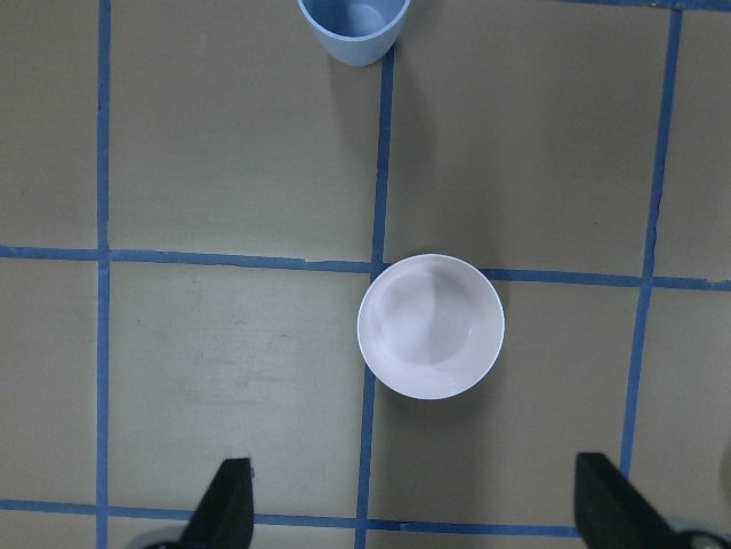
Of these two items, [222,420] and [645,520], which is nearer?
[645,520]

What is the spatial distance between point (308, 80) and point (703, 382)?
441 mm

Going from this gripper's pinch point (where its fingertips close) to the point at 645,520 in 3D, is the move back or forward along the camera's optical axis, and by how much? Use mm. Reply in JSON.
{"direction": "back", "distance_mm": 49}

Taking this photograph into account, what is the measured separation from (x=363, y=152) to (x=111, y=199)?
22.1cm

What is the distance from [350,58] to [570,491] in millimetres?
425

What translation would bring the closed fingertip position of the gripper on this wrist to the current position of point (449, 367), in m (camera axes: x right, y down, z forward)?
(0.058, 0.022, 0.304)

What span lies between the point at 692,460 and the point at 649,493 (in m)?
0.050

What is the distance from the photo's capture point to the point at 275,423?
18.86 inches

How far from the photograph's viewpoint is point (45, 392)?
474mm

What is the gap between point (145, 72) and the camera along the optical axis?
1.463 feet

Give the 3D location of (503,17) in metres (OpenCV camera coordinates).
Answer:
(0.113, -0.217, 0.444)

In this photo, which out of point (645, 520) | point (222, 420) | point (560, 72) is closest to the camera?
point (645, 520)

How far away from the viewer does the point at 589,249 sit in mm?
465

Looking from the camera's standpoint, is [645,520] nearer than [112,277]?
Yes

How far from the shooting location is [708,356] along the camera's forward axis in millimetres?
476

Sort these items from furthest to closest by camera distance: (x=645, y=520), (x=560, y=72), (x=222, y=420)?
(x=222, y=420) → (x=560, y=72) → (x=645, y=520)

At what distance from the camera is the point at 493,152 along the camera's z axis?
456 mm

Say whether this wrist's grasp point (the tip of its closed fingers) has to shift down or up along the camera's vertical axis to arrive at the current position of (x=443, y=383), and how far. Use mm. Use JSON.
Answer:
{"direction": "down", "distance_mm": 33}

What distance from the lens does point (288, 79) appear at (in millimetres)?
448

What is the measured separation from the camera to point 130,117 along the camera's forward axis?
0.450 meters

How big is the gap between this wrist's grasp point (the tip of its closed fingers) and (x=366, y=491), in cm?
35.5

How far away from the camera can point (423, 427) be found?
481mm

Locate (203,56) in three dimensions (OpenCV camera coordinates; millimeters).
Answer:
(-138, -185, 445)

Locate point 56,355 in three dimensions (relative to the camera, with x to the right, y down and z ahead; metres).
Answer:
(-0.277, 0.070, 0.470)

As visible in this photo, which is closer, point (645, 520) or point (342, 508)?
point (645, 520)

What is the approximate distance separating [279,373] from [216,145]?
0.675ft

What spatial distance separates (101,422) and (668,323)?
51.7cm
